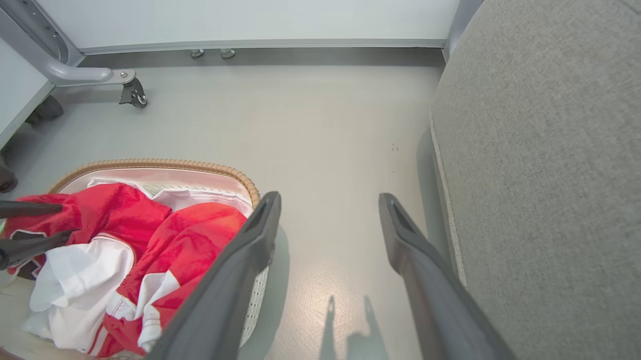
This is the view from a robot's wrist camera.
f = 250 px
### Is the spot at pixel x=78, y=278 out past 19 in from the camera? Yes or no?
no

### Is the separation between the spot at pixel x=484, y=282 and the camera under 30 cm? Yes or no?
yes

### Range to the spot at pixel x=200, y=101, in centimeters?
58.9 cm from the camera.

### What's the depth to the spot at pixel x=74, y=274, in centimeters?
Close to 25.2 cm.

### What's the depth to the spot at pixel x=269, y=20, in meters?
Roughly 0.529 m.

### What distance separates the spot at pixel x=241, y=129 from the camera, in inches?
Around 21.0 in.

